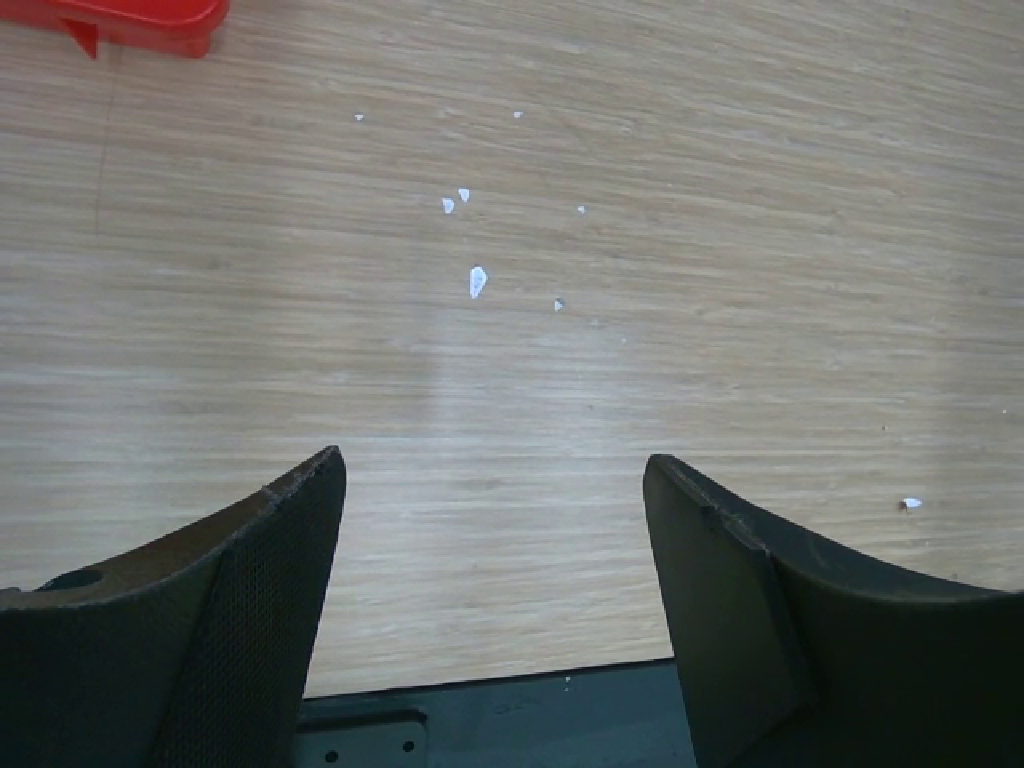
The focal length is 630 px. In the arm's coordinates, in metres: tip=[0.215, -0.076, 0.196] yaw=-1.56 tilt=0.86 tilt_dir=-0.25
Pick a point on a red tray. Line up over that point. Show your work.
Red tray: pixel (176, 28)
Spot straight below the gripper: (400, 402)
Offset right in the image ≈ -0.085 m
Offset up in the image ≈ 0.137 m
Image right, in the arm's axes = (cos(yaw), sin(yaw)) = (cos(-1.56), sin(-1.56)) = (0.011, -1.000)
Image up, in the arm's axes = (-sin(yaw), cos(yaw)) = (1.000, 0.011)
Move = offset right × image right + offset up × image up = -0.085 × (0.011, -1.000) + 0.137 × (1.000, 0.011) = (0.136, 0.087) m
Goal = tip + move = (0.215, -0.076) + (0.136, 0.087) = (0.351, 0.011) m
Distance to move = √(0.136² + 0.087²) = 0.161 m
Lined up before the move (within 0.02 m)? 0.161 ≥ 0.02, so no
